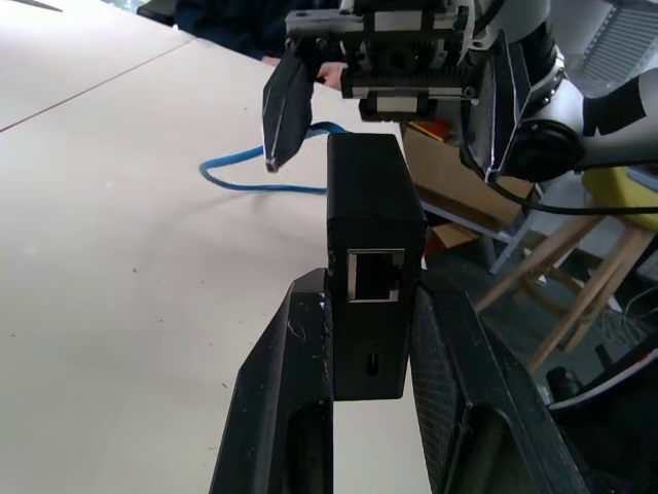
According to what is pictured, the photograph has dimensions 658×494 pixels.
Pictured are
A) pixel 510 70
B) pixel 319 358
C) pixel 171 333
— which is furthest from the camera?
pixel 171 333

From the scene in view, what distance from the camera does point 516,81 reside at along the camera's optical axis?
0.137 m

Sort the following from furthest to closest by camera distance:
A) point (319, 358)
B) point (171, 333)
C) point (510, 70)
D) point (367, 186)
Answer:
1. point (171, 333)
2. point (510, 70)
3. point (367, 186)
4. point (319, 358)

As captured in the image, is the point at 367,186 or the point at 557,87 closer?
the point at 367,186

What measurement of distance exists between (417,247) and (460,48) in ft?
0.375

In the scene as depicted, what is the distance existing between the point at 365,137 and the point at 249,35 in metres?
0.862

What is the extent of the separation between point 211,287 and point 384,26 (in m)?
0.174

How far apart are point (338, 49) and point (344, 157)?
0.086 meters

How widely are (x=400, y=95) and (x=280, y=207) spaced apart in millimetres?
183

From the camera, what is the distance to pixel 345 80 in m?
0.178

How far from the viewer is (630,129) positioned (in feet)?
0.963

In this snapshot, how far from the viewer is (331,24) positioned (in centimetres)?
16.4

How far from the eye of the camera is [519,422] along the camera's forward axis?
0.188ft

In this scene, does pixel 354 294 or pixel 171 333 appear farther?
pixel 171 333

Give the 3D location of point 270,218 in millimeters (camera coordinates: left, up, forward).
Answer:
(47, 24, 327)

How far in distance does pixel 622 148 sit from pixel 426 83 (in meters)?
0.221

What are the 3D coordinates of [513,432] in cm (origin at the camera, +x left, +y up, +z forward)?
(-2.6, -2.6, 5.6)

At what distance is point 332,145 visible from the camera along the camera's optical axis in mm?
115

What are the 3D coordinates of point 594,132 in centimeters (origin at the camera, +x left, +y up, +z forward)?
(-20.4, 9.0, 30.8)

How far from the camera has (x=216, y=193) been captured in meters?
0.328

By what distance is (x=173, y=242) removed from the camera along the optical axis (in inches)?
10.72

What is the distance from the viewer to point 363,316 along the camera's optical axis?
0.091 m

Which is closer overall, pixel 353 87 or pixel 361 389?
pixel 361 389
